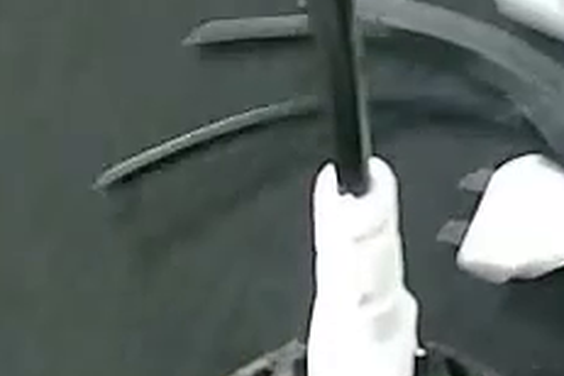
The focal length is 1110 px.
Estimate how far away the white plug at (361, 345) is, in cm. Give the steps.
Actual size ~ 1.3 cm
Opposite edges: (309, 346), (416, 344)
Apparent size = sqrt((416 - 309)**2 + (346 - 344)**2) = 107 px
Distance from the camera = focal length * actual size / apparent size = 1110 * 1.3 / 107 = 13.5 cm
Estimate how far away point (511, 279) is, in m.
0.246
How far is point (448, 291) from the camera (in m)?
0.249
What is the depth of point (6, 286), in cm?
27.9
